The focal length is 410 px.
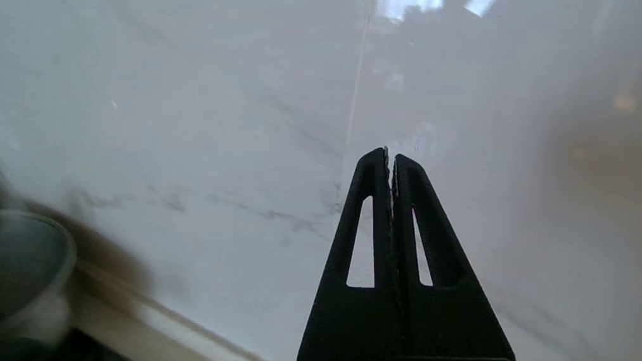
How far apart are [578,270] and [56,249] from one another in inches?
22.50

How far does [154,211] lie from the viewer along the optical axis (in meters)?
0.454

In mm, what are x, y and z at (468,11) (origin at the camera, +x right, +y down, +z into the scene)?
(87, -100, 238)

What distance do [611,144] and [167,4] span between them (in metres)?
0.337

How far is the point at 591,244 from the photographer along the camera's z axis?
0.256m

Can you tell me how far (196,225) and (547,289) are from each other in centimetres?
32.5

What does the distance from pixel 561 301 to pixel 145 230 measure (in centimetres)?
41.7

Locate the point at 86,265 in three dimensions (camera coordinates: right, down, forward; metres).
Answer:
(-0.315, 0.114, 0.576)

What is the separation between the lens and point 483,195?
275mm

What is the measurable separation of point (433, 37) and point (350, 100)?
0.071m

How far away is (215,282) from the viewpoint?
46.2 centimetres

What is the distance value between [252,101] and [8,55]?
1.079ft

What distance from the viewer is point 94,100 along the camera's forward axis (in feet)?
1.423

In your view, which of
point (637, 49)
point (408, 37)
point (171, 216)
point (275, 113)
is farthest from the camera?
point (171, 216)

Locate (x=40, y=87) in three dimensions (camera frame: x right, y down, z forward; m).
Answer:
(-0.306, -0.102, 0.469)

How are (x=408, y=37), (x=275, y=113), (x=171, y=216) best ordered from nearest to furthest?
(x=408, y=37) < (x=275, y=113) < (x=171, y=216)

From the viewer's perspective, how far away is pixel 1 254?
1.805 ft

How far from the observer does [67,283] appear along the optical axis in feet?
1.675

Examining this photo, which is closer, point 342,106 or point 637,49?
point 637,49

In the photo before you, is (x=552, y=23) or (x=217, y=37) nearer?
(x=552, y=23)

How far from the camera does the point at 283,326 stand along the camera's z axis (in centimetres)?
44.5

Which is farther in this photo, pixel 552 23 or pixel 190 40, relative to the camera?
pixel 190 40

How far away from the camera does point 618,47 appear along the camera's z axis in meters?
0.211
